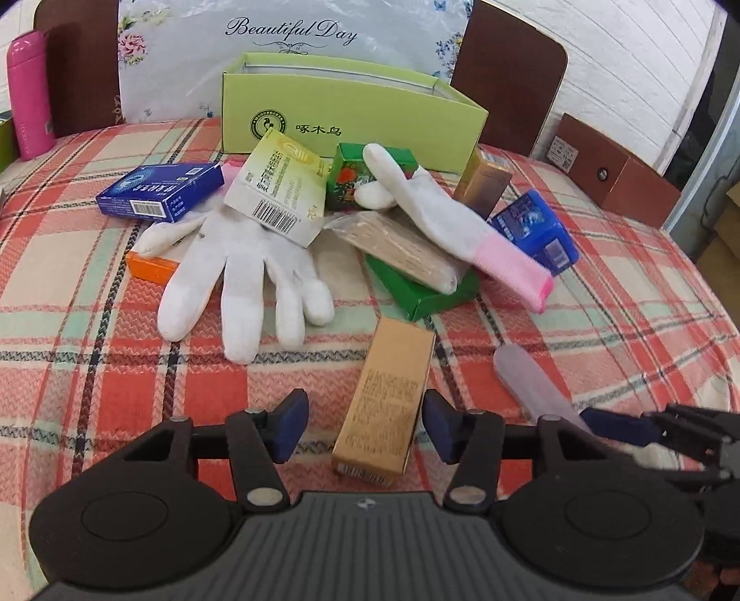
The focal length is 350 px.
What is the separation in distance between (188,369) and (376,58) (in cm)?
44.9

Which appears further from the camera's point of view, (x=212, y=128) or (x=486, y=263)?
(x=212, y=128)

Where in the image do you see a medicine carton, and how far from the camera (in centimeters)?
[278, 185], 21.0 centimeters

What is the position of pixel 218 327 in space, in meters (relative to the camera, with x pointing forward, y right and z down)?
(0.180, -0.082, 0.008)

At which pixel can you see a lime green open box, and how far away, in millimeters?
(352, 116), 297 millimeters

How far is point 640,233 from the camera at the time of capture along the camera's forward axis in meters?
0.474

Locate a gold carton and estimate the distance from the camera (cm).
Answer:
(389,402), 13.9 cm

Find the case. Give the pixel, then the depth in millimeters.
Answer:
[532,389], 189 millimeters

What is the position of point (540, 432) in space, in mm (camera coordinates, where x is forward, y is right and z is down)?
(85, 50, 34)

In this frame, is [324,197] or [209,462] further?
[324,197]

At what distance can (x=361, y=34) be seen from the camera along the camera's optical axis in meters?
0.345

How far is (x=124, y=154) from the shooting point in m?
0.278

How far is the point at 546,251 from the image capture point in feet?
0.759

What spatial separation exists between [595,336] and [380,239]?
208 millimetres

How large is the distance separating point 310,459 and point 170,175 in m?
0.212

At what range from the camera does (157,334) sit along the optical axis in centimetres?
16.8

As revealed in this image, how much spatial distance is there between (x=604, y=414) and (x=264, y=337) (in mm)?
210

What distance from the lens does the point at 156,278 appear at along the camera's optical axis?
185 mm

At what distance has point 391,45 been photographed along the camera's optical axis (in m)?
0.363

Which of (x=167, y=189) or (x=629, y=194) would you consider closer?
(x=167, y=189)

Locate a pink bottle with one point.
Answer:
(30,93)

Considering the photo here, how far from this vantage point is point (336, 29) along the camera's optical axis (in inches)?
13.12
